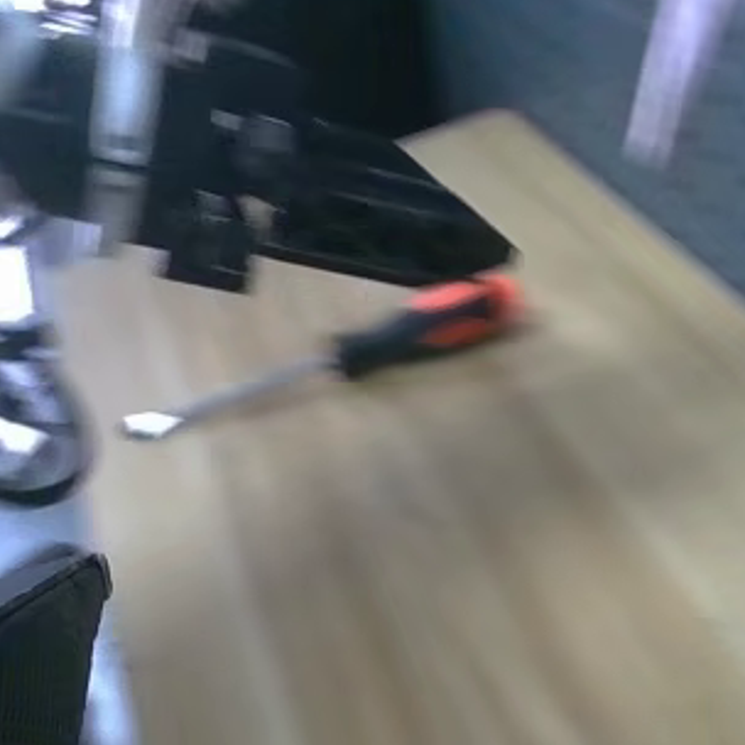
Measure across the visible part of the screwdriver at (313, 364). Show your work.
True size ≈ 18.7 cm
Edges: (121, 429), (518, 296)
Size in the image = √((518 - 121)² + (429 - 296)²) = 419 px
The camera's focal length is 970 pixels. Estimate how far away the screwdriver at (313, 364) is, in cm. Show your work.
Depth = focal length × true size / size in the image = 970 × 18.7 / 419 = 43.3 cm
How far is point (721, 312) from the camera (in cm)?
40.6
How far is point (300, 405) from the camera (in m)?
0.419
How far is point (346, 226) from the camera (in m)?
0.283
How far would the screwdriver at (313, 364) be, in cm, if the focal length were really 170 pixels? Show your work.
Depth = focal length × true size / size in the image = 170 × 18.7 / 419 = 7.6 cm
